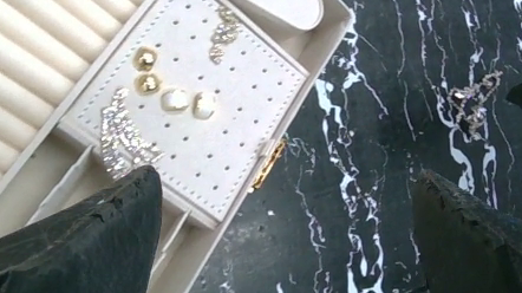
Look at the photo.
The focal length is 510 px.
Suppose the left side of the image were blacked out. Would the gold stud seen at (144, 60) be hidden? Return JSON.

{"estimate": "yes"}

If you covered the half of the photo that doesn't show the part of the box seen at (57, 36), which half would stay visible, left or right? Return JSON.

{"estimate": "left"}

